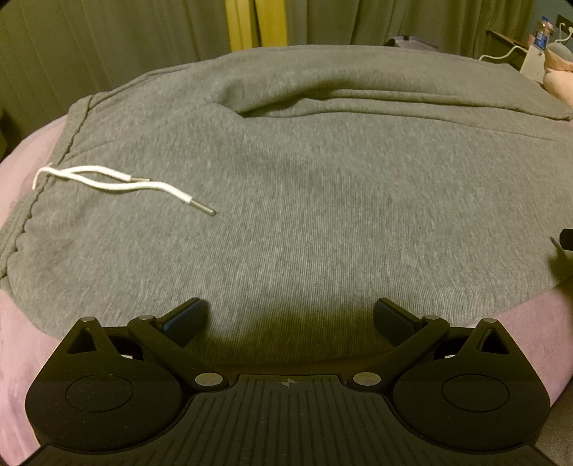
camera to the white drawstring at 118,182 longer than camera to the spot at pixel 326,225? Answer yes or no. yes
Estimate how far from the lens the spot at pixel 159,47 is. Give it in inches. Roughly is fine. 32 in
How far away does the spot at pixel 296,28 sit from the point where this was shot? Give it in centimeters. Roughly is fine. 86 cm
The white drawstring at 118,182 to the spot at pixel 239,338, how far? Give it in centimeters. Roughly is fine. 19 cm
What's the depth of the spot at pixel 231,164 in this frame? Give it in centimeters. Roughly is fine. 22 cm
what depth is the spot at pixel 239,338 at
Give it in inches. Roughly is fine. 6 in
